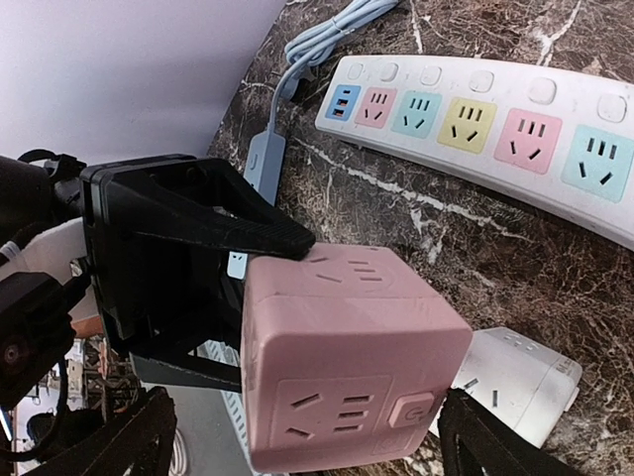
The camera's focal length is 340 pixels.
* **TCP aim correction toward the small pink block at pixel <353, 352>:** right by 1.0 cm, up by 3.0 cm
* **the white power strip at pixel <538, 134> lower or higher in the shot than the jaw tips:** higher
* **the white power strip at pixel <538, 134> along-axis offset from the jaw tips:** 9.4 cm
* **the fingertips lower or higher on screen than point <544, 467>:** higher
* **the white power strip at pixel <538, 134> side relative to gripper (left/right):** right
